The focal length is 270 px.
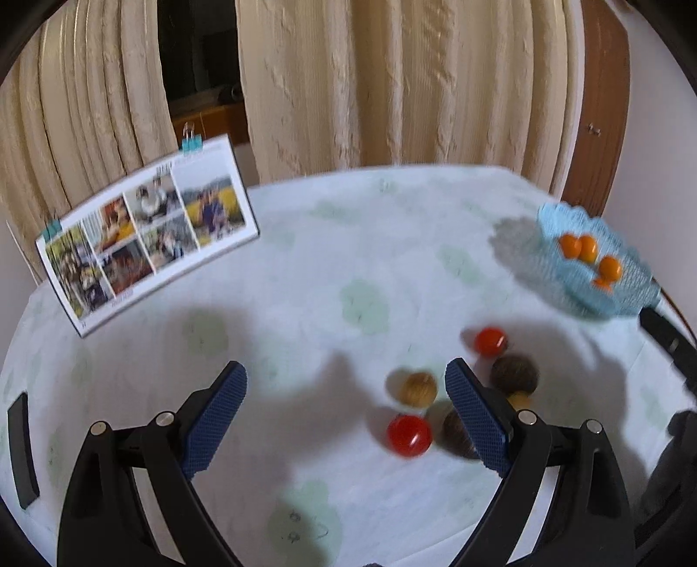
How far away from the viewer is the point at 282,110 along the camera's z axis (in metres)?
0.506

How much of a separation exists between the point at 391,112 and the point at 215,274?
521 mm

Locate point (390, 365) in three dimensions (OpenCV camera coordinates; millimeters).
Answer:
(34, 59, 196)

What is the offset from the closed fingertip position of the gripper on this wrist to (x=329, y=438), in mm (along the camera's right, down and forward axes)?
(-11, 64, 26)

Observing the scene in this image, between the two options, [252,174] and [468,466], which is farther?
[252,174]

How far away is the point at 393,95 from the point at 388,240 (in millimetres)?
416

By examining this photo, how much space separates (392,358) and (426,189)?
1.063ft

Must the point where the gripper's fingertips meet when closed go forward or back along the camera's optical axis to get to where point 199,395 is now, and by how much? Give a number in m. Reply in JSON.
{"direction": "back", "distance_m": 0.052}

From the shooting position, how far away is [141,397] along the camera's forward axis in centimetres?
17.0

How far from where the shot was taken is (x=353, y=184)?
41.6cm

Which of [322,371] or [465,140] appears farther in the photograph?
[465,140]

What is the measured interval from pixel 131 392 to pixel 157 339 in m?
0.063

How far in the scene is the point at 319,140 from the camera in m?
0.548

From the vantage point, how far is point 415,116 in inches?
23.97

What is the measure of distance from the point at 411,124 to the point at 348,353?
26.93 inches

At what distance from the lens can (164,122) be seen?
40.2cm

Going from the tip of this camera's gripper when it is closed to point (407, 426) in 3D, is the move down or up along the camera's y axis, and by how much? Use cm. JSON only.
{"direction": "down", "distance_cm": 4.7}

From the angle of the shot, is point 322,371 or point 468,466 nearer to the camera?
point 468,466

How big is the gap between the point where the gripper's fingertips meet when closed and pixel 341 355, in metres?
0.077

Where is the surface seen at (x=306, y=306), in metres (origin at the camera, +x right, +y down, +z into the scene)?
(-0.036, 0.017, 0.244)

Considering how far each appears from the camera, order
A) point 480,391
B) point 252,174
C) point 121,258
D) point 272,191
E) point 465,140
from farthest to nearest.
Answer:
1. point 465,140
2. point 252,174
3. point 272,191
4. point 121,258
5. point 480,391

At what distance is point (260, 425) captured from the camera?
0.534 ft

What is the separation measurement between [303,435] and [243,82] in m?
0.576

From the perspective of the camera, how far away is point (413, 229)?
0.330 metres

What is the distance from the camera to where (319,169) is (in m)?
0.600

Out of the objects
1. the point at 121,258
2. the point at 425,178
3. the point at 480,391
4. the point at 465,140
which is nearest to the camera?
the point at 480,391

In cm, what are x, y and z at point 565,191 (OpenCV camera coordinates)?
(131.3, -57.5, 112.2)
